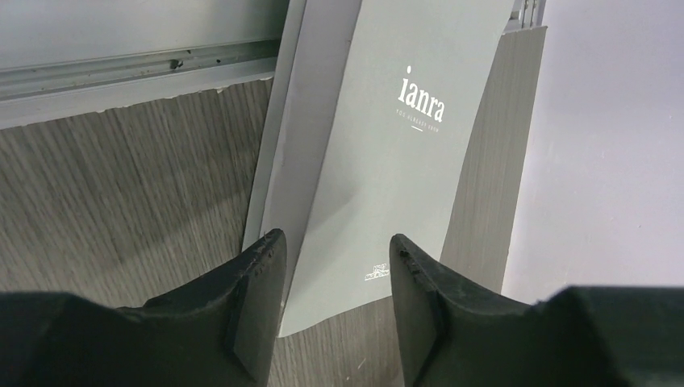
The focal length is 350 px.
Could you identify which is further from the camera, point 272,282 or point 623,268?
point 623,268

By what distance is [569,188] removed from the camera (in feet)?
1.62

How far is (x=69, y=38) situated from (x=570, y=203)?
1.889 feet

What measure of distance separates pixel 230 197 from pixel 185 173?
0.02 metres

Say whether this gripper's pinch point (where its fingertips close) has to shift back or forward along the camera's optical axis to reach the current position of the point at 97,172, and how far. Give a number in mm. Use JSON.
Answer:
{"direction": "back", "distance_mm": 30}

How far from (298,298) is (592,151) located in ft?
1.57

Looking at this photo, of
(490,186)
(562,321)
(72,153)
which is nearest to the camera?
(562,321)

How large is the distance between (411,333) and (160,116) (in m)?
0.12

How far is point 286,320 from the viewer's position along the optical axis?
0.497ft

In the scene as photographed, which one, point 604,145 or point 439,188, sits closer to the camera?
point 439,188

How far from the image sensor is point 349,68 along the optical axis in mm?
137

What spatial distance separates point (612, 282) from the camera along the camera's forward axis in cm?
50.4

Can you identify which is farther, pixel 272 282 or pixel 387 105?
pixel 387 105

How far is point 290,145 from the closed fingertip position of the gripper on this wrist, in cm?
4.6

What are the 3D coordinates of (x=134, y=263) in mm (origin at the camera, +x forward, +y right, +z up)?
(137, -82, -27)

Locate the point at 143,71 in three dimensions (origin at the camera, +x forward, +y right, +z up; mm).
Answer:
(136, -78, 49)

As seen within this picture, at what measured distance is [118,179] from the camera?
126 mm

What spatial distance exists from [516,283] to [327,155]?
0.59 metres

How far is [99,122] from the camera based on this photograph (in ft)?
0.38

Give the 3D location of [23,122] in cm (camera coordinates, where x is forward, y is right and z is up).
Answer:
(10.4, -9.6, 2.2)

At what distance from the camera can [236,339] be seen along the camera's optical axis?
0.254ft

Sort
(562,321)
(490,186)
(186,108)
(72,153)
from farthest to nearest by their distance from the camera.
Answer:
(490,186) → (186,108) → (72,153) → (562,321)

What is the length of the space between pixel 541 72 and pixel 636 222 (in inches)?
9.21

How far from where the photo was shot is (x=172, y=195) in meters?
0.14

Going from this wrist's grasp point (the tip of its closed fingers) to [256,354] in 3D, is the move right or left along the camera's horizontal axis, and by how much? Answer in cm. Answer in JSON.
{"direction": "left", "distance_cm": 2.1}

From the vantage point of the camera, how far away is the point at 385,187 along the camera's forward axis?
18.7cm

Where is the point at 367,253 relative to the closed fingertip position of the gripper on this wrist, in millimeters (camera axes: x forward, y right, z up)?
(43, 17, -14)
